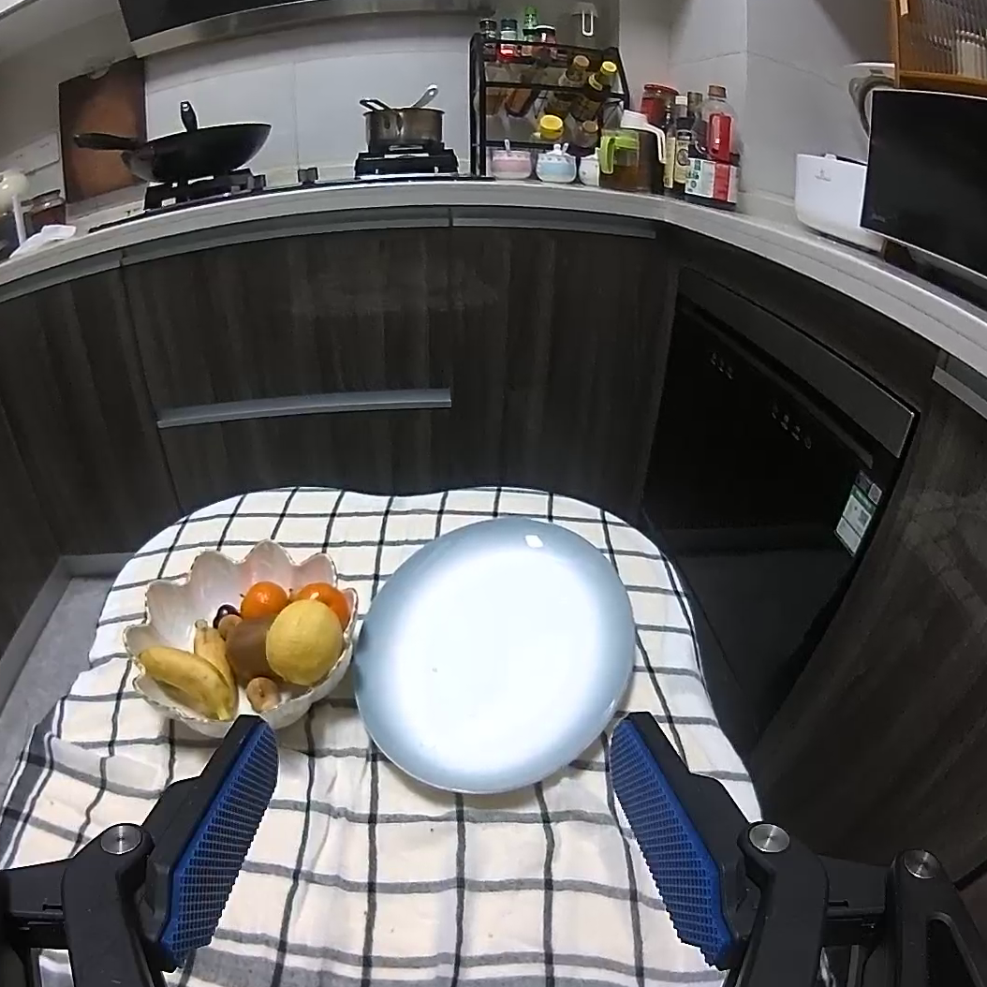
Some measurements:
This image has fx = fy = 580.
Does the right side of the frame lie nearer to the bowl seen at (217, 581) than the left side does?
A) no
B) yes
A)
The yellow fruit seen at (305, 640) is bigger than the plate seen at (498, 644) in real life: true or false?
A) true
B) false
B)
Would it be wrong to call the yellow fruit seen at (305, 640) the larger one compared with the plate seen at (498, 644)?
A) no
B) yes
B)
